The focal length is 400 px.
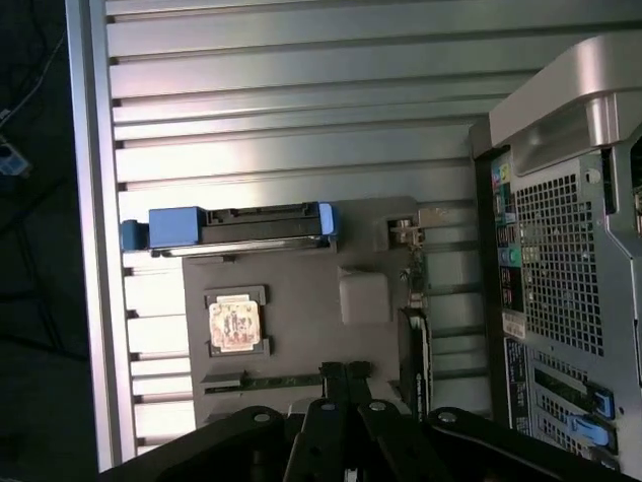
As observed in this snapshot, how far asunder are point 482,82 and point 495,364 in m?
0.262

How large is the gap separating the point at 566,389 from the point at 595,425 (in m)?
0.060

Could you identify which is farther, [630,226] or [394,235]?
[394,235]

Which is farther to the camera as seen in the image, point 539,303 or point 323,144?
point 323,144

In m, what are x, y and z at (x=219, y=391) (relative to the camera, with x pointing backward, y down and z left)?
(-0.340, 0.129, 0.087)

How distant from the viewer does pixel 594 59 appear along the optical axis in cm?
21.1

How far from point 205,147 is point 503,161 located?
265 mm

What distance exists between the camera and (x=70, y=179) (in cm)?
117.9

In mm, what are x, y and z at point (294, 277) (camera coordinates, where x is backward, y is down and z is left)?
(-362, 33, 24)

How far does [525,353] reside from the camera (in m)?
0.354

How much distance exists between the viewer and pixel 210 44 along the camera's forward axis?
0.376m

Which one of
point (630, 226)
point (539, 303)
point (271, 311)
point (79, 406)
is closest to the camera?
point (630, 226)

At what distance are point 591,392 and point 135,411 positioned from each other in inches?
14.47

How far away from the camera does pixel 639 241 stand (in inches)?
8.40

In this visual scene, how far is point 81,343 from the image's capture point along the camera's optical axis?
115.9 centimetres

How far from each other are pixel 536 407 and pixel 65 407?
130.0cm

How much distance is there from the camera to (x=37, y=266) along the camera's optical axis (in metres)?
1.168

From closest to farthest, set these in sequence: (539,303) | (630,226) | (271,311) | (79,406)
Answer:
1. (630,226)
2. (539,303)
3. (271,311)
4. (79,406)

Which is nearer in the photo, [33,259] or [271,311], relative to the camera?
[271,311]

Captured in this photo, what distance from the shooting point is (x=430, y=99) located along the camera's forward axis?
0.378 m

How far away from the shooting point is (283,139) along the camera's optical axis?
375 millimetres

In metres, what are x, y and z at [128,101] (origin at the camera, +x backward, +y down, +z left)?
(-0.375, -0.131, 0.181)

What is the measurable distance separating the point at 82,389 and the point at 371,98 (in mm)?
1229
